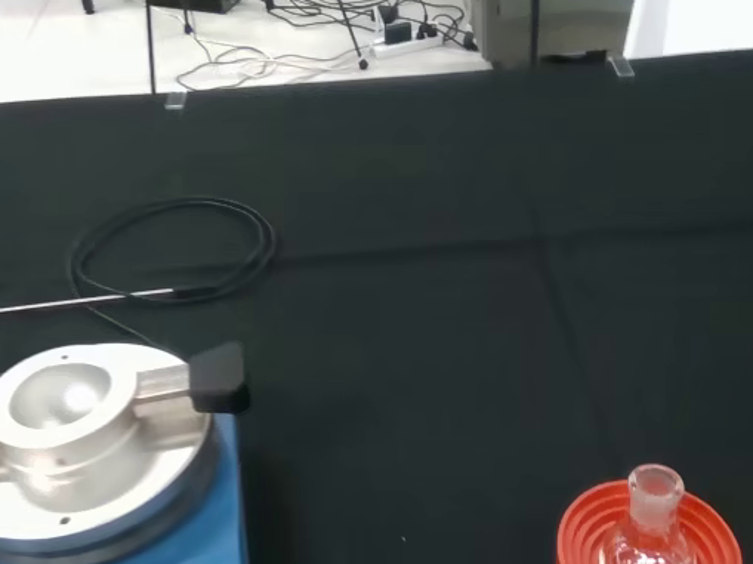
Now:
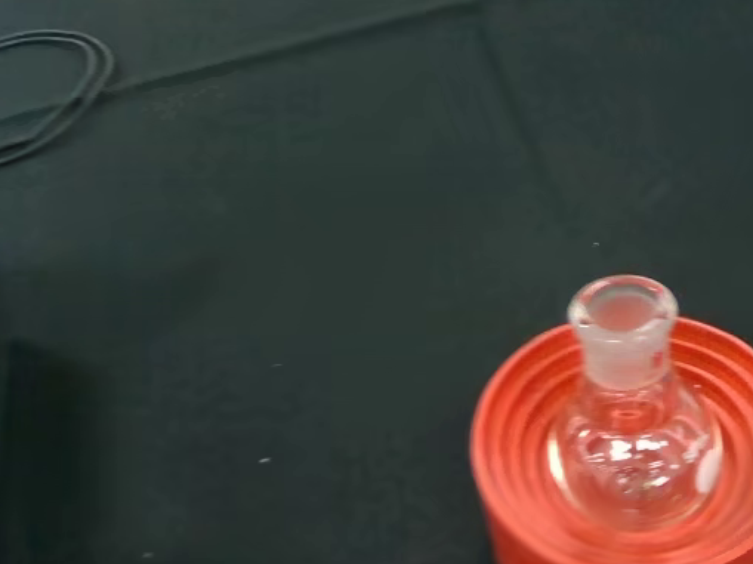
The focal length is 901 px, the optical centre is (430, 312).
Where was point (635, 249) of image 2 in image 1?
[643, 435]
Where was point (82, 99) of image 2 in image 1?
[258, 262]
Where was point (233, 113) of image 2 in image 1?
[367, 291]
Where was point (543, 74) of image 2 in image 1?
[585, 301]
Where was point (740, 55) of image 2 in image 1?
[717, 311]
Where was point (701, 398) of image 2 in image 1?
[687, 538]
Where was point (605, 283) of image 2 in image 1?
[647, 467]
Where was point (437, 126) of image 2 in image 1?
[512, 326]
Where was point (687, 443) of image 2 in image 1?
[676, 563]
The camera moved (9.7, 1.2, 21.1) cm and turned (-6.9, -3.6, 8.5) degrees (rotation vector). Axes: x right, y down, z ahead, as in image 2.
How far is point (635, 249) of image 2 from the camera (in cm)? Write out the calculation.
Match in image 1: (643, 435)
Lens distortion: small
With the camera's turn undone = (643, 435) rotated by (6.9, 3.6, -8.5) degrees = (710, 290)
Disparity in x = 710 - 635 = 75 px
Pixels from centre = 710 - 430 = 280 px
Depth = (focal length × move right - pixels from centre × move ahead) / disparity = (901 × 9.7 - 280 × 21.1) / 75 = (8739.7 - 5908) / 75 = 2831.7 / 75 = 37.8 cm
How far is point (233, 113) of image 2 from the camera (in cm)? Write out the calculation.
Match in image 1: (367, 291)
Lens distortion: small
With the camera's turn undone = (367, 291) rotated by (6.9, 3.6, -8.5) degrees = (413, 188)
Disparity in x = 413 - 233 = 180 px
Pixels from centre = 413 - 430 = -17 px
Depth = (focal length × move right - pixels from centre × move ahead) / disparity = (901 × 9.7 - (-17) × 21.1) / 180 = (8739.7 - (-358.7)) / 180 = 9098.4 / 180 = 50.5 cm
